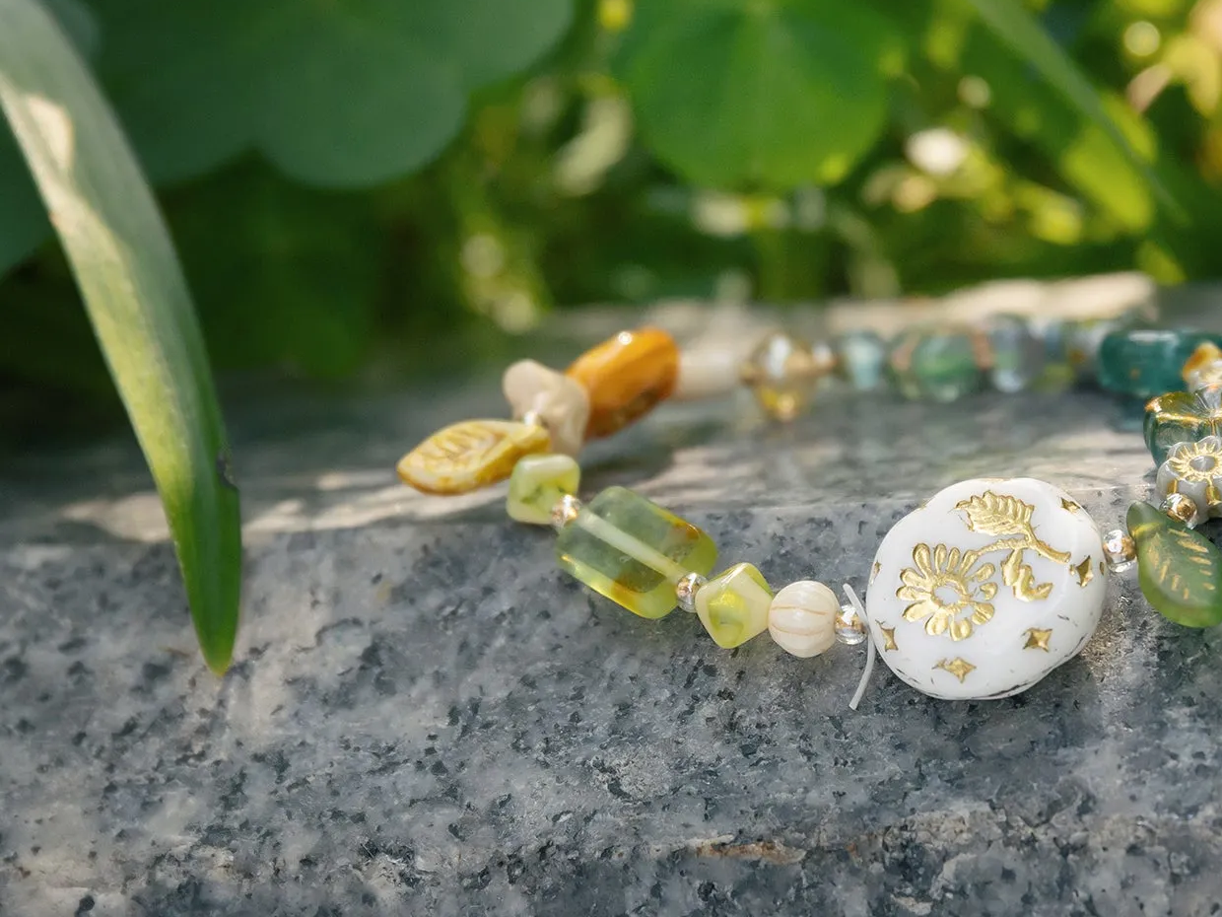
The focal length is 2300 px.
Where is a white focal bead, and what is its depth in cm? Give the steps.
Position in the image: (985, 590)
Edges: (879, 653), (1093, 523)
Size in the image = √((1093 − 879)² + (653 − 523)²) = 250 px
Real size ≈ 1.8 cm
Distance = focal length × real size ÷ size in the image = 2300 × 1.8 ÷ 250 = 16.6 cm
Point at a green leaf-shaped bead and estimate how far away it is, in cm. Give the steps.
Position in the image: (1179, 567)
Edges: (1135, 501), (1216, 625)
Size in the image = √((1216 − 1135)² + (625 − 501)²) = 148 px
Real size ≈ 1.0 cm
Distance = focal length × real size ÷ size in the image = 2300 × 1.0 ÷ 148 = 15.5 cm
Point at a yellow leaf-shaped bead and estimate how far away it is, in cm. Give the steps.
Position in the image: (470, 456)
Edges: (401, 475), (548, 433)
Size in the image = √((548 − 401)² + (475 − 433)²) = 153 px
Real size ≈ 1.2 cm
Distance = focal length × real size ÷ size in the image = 2300 × 1.2 ÷ 153 = 18.0 cm
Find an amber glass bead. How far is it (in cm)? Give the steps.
Position in the image: (633, 551)
Edges: (560, 530), (709, 570)
Size in the image = √((709 − 560)² + (570 − 530)²) = 154 px
Real size ≈ 1.1 cm
Distance = focal length × real size ÷ size in the image = 2300 × 1.1 ÷ 154 = 16.4 cm
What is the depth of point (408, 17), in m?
0.22
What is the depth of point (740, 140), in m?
0.22
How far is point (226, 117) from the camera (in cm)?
22.0
